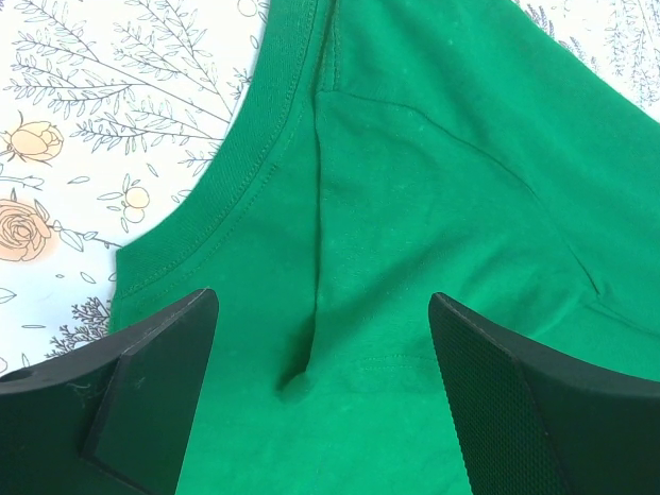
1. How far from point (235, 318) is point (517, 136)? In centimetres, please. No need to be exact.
17 cm.
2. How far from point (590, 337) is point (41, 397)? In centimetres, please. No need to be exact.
30 cm.
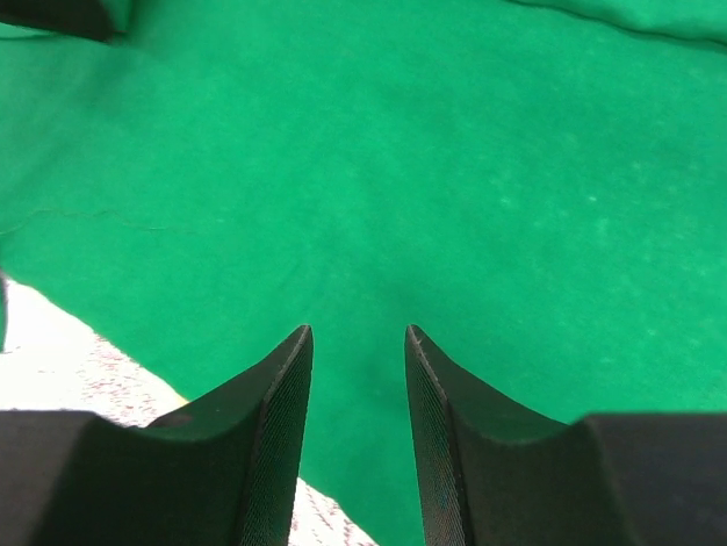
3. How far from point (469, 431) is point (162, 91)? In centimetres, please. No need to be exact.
27 cm.
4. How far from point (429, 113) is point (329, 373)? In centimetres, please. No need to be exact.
14 cm.
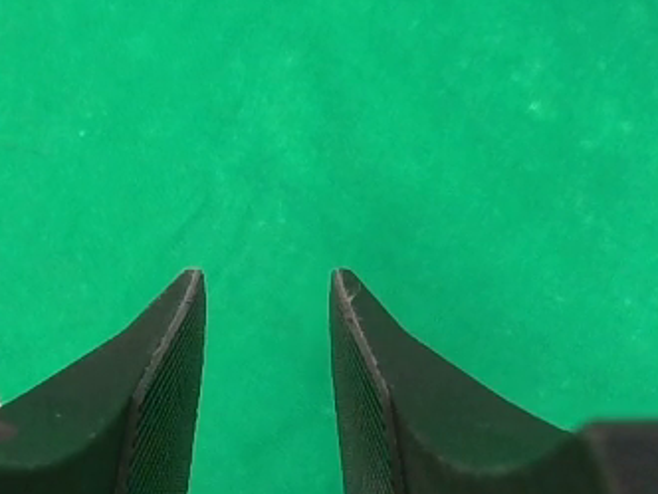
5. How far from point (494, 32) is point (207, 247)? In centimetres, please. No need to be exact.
11 cm.
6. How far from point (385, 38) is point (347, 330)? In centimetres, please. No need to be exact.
14 cm.
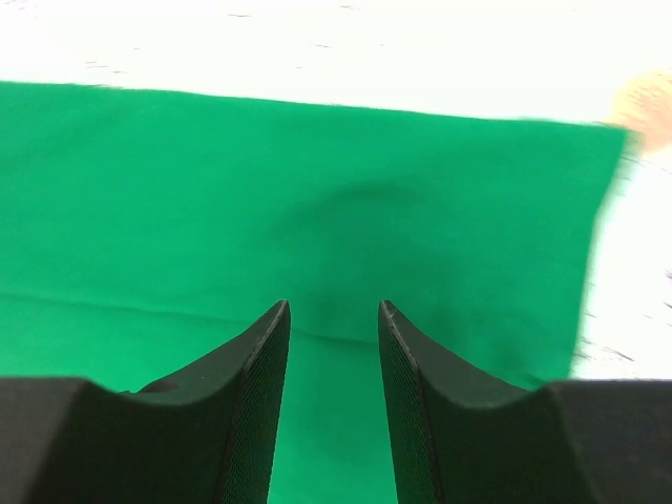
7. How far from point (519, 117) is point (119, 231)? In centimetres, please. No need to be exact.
20 cm.
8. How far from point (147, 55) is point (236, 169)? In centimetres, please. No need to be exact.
8 cm.
